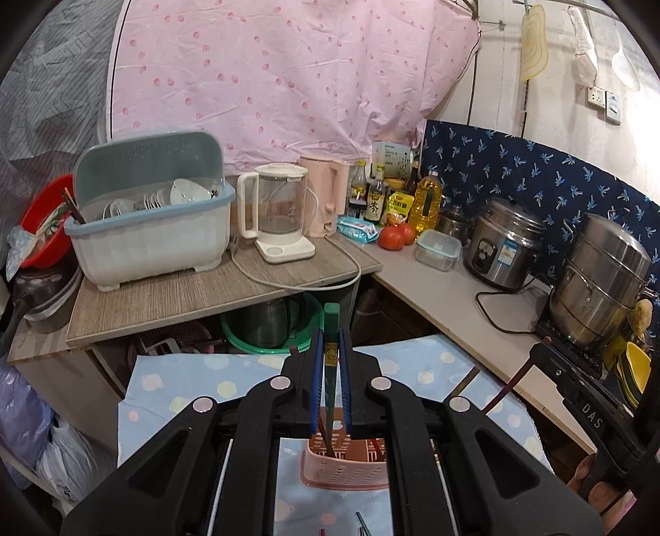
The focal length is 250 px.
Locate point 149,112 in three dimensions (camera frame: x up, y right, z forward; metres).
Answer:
(0.420, -0.490, 0.456)

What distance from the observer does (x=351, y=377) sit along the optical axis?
85 mm

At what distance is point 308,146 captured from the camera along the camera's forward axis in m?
0.822

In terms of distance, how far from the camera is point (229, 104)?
57.9cm

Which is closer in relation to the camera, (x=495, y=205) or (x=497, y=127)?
(x=495, y=205)

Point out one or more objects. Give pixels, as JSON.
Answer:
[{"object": "green chopstick", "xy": [330, 329]}]

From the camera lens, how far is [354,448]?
252 mm

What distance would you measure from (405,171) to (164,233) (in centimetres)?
105.8

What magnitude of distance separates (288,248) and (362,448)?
0.494m

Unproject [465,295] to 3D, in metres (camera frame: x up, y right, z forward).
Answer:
(-0.078, 0.389, 0.661)

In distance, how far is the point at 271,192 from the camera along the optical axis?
59.7cm

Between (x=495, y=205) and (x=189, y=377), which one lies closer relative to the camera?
(x=189, y=377)

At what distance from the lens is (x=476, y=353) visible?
470 millimetres

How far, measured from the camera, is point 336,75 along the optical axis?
0.705 m

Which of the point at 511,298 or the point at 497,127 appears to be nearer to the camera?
the point at 511,298

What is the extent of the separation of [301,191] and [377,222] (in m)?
0.475

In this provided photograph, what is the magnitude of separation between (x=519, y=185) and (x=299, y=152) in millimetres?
855

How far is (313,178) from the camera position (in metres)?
0.693
